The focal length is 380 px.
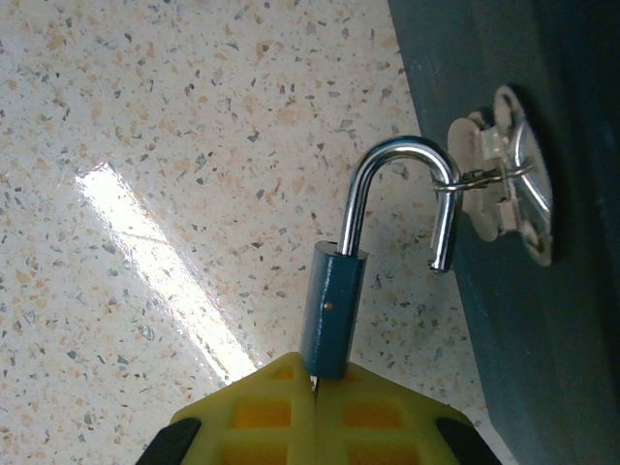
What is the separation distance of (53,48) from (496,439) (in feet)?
0.599

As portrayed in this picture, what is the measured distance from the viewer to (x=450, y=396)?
0.116 meters

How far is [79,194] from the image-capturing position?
12.0cm

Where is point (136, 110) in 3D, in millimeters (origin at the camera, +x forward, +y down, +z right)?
(116, -39, -54)

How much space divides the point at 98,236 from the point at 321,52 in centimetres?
9.0

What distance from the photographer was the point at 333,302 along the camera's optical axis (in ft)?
0.237

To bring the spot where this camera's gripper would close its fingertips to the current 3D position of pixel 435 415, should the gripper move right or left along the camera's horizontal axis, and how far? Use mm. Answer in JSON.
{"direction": "right", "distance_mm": 20}

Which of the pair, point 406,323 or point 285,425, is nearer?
point 285,425

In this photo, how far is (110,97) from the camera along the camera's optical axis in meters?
0.116

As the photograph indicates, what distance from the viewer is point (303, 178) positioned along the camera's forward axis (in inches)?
4.46

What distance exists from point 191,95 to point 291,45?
0.033m

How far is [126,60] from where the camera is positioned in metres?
0.114

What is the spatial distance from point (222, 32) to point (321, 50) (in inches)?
1.17

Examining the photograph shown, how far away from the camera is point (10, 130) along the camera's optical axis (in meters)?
0.120

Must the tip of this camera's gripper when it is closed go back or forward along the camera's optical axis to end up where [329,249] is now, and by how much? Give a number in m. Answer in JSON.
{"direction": "back", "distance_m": 0.017}

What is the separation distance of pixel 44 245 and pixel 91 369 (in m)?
0.044

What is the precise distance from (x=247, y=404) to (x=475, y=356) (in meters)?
0.075

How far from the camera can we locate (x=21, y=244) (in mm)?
124

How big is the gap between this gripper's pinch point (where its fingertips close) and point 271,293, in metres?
0.033

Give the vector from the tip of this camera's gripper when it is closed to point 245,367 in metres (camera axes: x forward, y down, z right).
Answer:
(0.028, 0.007, -0.022)

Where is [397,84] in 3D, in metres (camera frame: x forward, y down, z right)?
(0.108, -0.043, 0.025)

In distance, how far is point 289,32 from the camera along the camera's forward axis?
0.109 meters

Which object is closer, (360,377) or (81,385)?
(360,377)

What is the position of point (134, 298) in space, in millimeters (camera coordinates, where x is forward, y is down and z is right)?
(122, 20, -57)

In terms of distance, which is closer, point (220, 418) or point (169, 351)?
point (220, 418)
